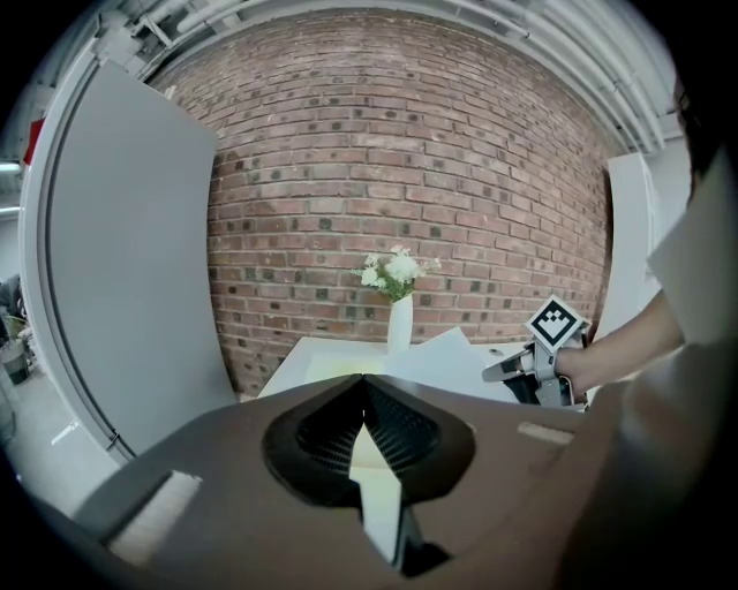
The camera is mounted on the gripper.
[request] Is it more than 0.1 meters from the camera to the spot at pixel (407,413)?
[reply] Nope.
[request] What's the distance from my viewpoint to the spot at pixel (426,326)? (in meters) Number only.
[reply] 0.633
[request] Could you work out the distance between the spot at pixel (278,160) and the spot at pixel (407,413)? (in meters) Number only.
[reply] 0.745
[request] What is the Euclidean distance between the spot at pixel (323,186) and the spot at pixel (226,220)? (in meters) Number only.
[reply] 0.401
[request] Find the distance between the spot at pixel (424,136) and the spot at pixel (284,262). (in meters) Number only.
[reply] 0.670
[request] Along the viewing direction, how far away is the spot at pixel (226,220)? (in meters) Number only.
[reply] 0.531
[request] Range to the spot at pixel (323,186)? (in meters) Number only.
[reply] 0.512
